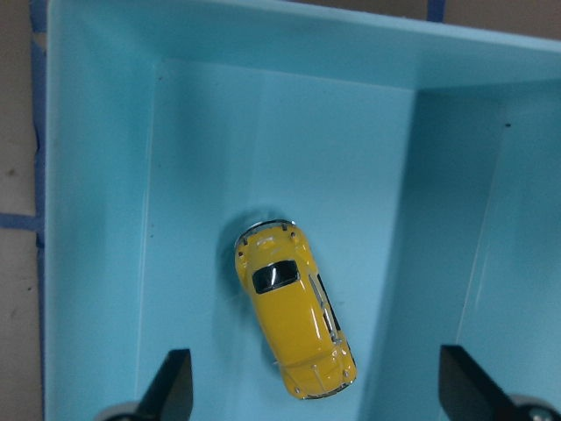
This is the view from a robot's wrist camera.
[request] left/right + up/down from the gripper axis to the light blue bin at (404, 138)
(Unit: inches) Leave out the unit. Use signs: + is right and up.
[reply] (+2.6, +3.8)
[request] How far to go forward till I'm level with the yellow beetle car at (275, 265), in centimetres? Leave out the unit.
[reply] 8.0
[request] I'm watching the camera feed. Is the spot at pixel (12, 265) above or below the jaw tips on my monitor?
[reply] above
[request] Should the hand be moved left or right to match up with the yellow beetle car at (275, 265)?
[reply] left
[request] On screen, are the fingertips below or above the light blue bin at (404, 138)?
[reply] below
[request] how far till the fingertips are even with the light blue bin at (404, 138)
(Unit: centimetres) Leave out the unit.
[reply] 10.7
